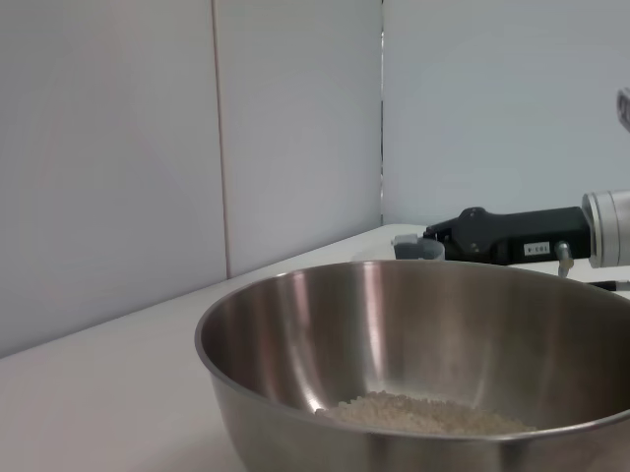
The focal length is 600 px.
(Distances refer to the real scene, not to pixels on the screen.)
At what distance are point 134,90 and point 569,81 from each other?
570 mm

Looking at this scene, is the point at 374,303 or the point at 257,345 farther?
the point at 374,303

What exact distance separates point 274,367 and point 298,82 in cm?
50.9

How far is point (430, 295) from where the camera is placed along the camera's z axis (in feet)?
1.284

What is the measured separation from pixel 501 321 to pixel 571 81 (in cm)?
56.1

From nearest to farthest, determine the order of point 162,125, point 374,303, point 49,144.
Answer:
point 374,303 < point 49,144 < point 162,125

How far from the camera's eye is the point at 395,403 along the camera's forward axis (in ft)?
1.249

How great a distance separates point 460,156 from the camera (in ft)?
3.020

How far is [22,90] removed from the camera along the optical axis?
482mm

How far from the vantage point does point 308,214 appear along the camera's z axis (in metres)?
0.828

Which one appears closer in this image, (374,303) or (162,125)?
(374,303)

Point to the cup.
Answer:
[418, 246]

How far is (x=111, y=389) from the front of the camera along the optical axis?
430 mm

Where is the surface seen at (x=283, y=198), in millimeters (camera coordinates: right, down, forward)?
(-32, -53, 777)

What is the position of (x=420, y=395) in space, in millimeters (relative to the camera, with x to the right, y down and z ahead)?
(72, 101, 385)

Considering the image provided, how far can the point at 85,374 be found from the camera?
45.8 cm

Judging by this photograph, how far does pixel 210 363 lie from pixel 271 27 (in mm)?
563

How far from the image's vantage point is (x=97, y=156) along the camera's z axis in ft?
1.785
